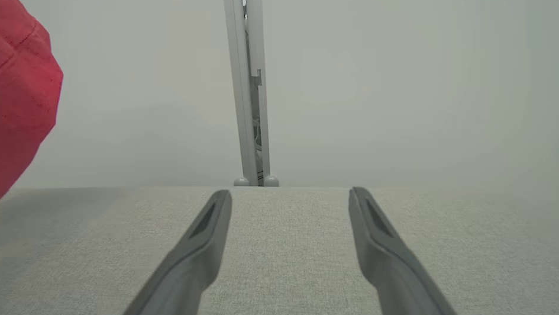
In three-dimensional space, how far apart are the grey fabric table seen at (x=286, y=243) and pixel (x=538, y=118)? (in millimeters) Digits only.
=> 689
Relative to the camera, is the grey fabric table seen at (x=286, y=243) farther off than pixel (x=538, y=118)? Answer yes or no.
=> No
Estimate depth: pixel (x=99, y=27). (in millimeters) Digits only.
=> 627
At what distance from the camera does pixel (x=259, y=160) appear? (in millimeters) Digits only.
=> 744
Say which is more distant from the camera: pixel (x=246, y=154) or pixel (x=222, y=23).
=> pixel (x=246, y=154)
Distance, pixel (x=97, y=135) to pixel (x=259, y=160)? (in millimeters) Digits only.
=> 400
